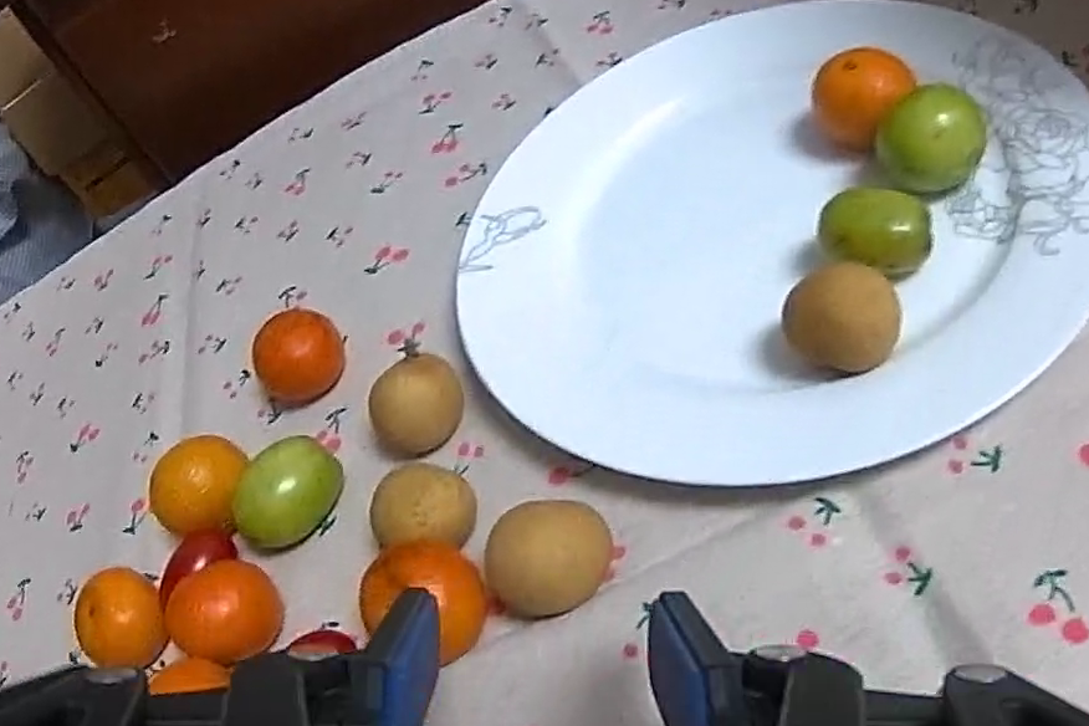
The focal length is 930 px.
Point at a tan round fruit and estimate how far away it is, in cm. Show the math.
Location: (545, 548)
Endpoints: (482, 558), (612, 558)
Size in the image = 612 - 482 = 130 px
Actual size: about 3.1 cm
Distance from the camera = focal length * actual size / size in the image = 930 * 3.1 / 130 = 22.2 cm
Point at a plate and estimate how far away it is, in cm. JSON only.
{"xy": [634, 251], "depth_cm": 28.6}
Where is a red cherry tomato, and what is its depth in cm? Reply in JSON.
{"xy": [199, 548], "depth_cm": 26.7}
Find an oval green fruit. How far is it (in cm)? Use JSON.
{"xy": [931, 144], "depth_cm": 23.3}
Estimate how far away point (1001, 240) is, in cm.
22.8
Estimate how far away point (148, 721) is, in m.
0.086
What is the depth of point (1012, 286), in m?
0.213
